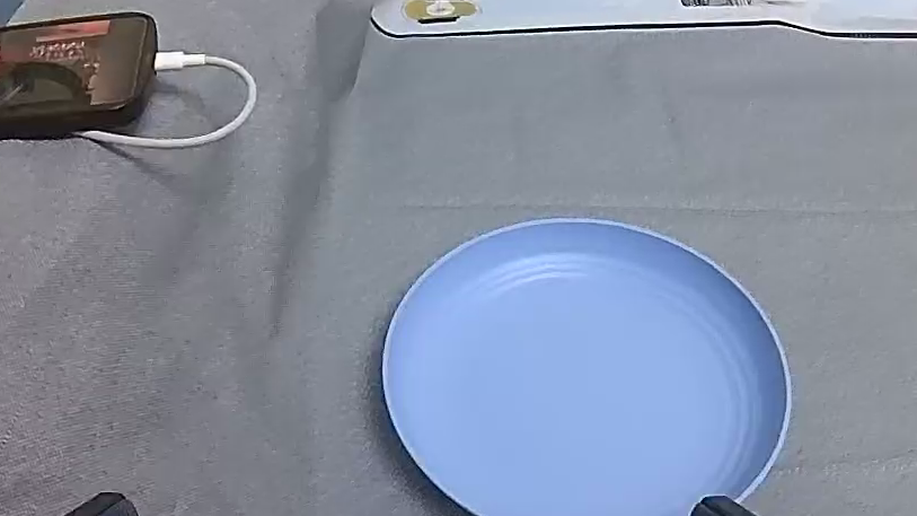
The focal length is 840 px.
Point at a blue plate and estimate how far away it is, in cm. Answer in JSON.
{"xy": [578, 378], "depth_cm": 41.7}
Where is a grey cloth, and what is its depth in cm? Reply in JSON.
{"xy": [14, 332], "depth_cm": 26.9}
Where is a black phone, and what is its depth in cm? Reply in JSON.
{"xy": [51, 77], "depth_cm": 33.3}
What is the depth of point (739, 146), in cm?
54.4
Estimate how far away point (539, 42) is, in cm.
64.0
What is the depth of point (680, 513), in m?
0.361
